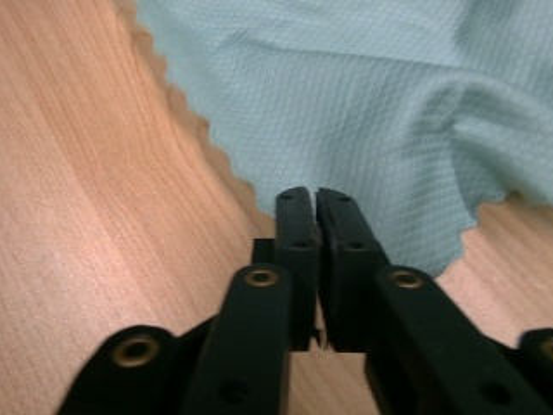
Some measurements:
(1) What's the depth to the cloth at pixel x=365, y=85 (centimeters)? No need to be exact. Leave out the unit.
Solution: 12
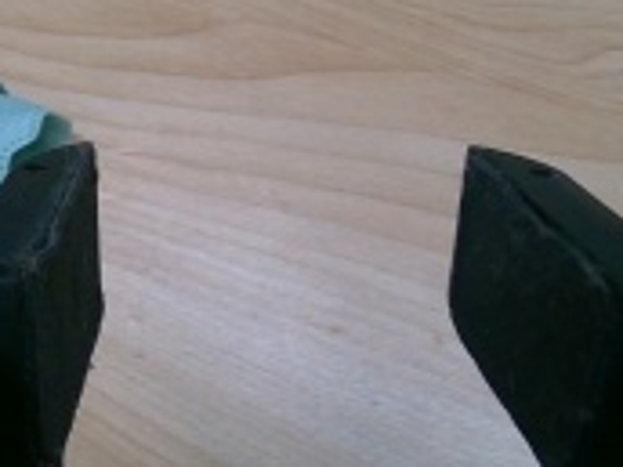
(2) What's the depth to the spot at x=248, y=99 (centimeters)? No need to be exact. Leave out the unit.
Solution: 20
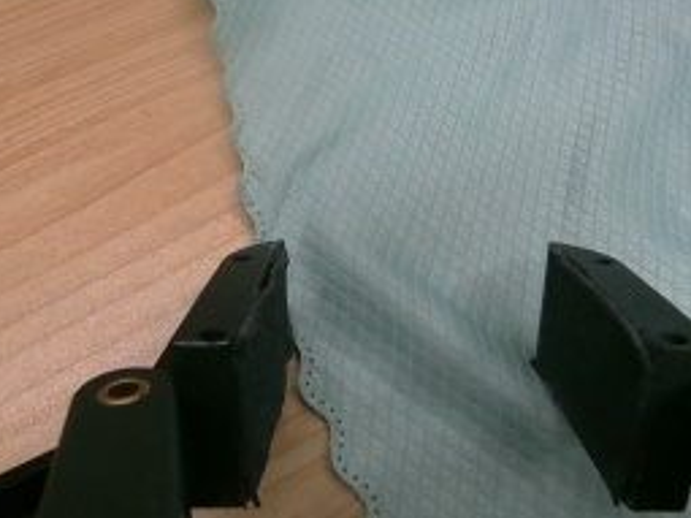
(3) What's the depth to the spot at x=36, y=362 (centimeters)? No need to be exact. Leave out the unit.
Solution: 11
